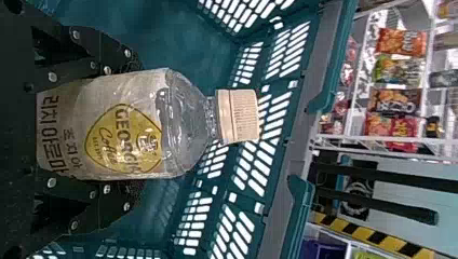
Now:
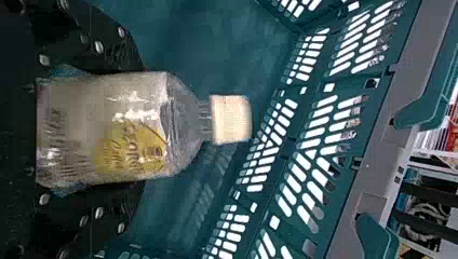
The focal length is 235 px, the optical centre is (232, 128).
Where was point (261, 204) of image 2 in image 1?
[221, 185]
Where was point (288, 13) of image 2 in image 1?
[229, 29]
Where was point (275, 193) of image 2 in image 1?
[231, 175]
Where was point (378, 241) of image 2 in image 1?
[301, 190]
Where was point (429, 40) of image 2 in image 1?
[323, 54]
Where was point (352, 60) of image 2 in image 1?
[280, 68]
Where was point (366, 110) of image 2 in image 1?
[290, 104]
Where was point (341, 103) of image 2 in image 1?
[274, 99]
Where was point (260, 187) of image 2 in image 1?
[219, 172]
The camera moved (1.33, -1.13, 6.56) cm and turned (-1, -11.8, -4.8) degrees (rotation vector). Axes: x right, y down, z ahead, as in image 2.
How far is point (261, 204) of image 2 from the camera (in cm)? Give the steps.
In image 1: (221, 185)
Lens distortion: small
Corrected for the turn = (221, 185) rotated by (1, 11.8, 4.8) degrees = (265, 182)
Disparity in y = 182 − 204 = -22 px
Pixels from centre = 182 − 128 = 54 px
Depth = (focal length × move down − pixels from centre × move ahead) ÷ disparity = (235 × (-1.13) − 54 × 6.56) ÷ (-22) = (-265.55 − 354.24) ÷ (-22) = -619.79 ÷ (-22) = 28.2 cm
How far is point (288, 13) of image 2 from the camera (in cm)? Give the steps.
In image 1: (229, 29)
Lens distortion: small
Corrected for the turn = (229, 29) rotated by (1, 11.8, 4.8) degrees = (287, 24)
Disparity in y = 24 − 13 = 11 px
Pixels from centre = 24 − 128 = -104 px
Depth = (focal length × move down − pixels from centre × move ahead) ÷ disparity = (235 × (-1.13) − (-104) × 6.56) ÷ 11 = (-265.55 − (-682.24)) ÷ 11 = 416.69 ÷ 11 = 37.9 cm
